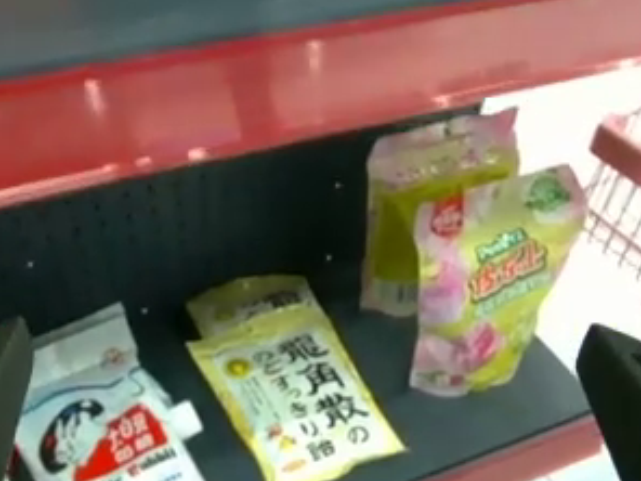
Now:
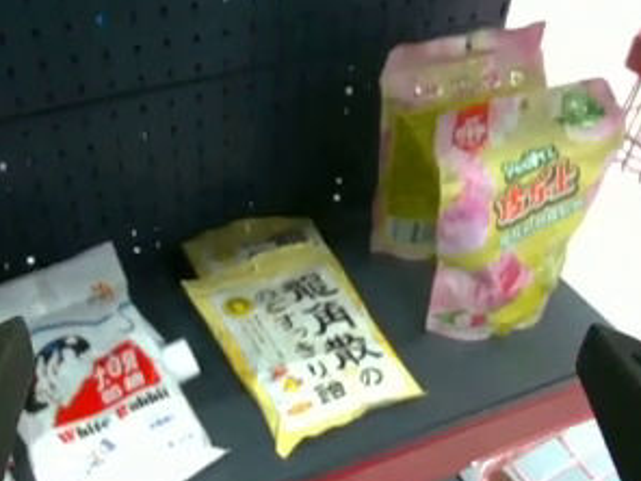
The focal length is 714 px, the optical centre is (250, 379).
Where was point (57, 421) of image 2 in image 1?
[75, 480]
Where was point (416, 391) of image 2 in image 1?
[399, 447]
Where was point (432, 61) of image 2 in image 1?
[414, 146]
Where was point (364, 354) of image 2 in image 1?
[352, 413]
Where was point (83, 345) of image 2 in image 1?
[97, 408]
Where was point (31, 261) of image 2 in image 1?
[48, 323]
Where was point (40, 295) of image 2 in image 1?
[56, 361]
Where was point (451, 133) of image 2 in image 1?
[429, 221]
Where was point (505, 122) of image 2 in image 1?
[479, 208]
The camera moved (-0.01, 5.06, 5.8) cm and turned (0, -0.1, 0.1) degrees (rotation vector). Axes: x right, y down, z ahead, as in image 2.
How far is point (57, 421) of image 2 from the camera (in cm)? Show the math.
Same point in image 1: (75, 480)
Lens distortion: small
Corrected for the turn = (75, 480) rotated by (0, 0.1, -0.1) degrees = (76, 480)
Parallax in y = 480 - 421 = 59 px
Pixels from centre = 480 - 379 = 101 px
Depth = (focal length * move down - pixels from centre * move ahead) / parallax = (714 * 5.06 - 101 * 5.8) / 59 = (3612.84 - 585.8) / 59 = 3027.04 / 59 = 51.3 cm
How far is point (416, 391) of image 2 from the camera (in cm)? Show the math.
Same point in image 1: (399, 447)
Lens distortion: small
Corrected for the turn = (399, 447) rotated by (0, 0.1, -0.1) degrees = (400, 447)
Parallax in y = 447 - 391 = 56 px
Pixels from centre = 447 - 379 = 68 px
Depth = (focal length * move down - pixels from centre * move ahead) / parallax = (714 * 5.06 - 68 * 5.8) / 56 = (3612.84 - 394.4) / 56 = 3218.44 / 56 = 57.5 cm
